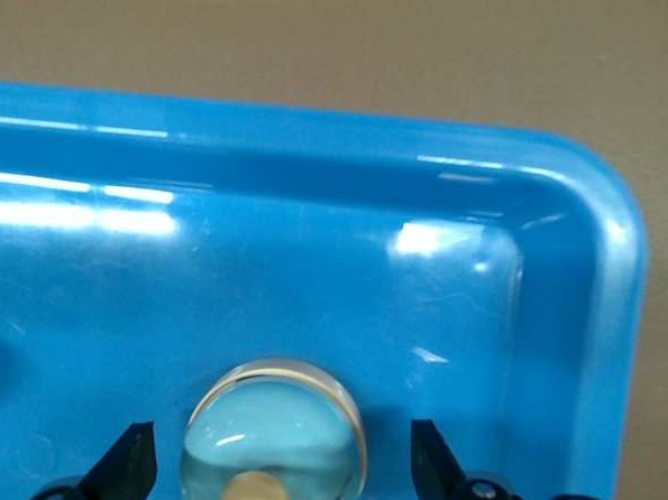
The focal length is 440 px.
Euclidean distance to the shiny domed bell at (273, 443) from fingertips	3.8 centimetres
